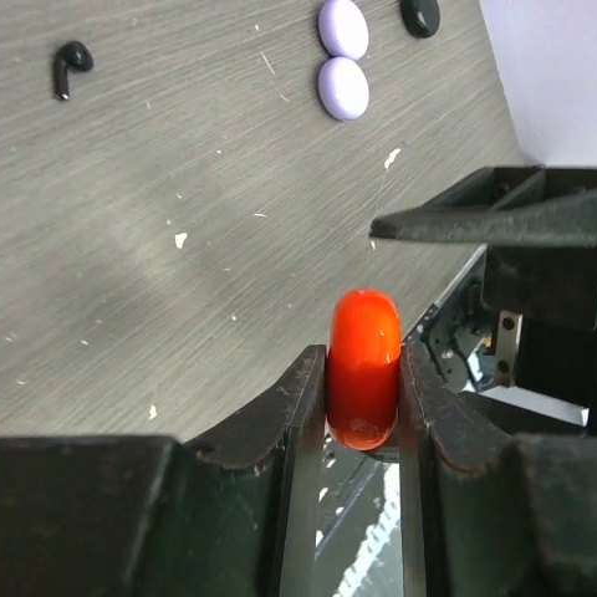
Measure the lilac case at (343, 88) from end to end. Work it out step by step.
Real span ≈ 4.8 cm
Opposite edges: (343, 57), (343, 120)
Span in pixels = 120 - 57 = 63 px
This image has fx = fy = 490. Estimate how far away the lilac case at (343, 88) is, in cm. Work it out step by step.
Distance from the camera = focal length * real span / span in pixels = 490 * 4.8 / 63 = 37.3 cm
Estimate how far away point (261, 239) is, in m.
0.35
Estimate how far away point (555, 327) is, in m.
0.21
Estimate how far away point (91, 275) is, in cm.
26.5
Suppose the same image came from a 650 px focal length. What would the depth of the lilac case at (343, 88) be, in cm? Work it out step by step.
Distance from the camera = focal length * real span / span in pixels = 650 * 4.8 / 63 = 49.5 cm
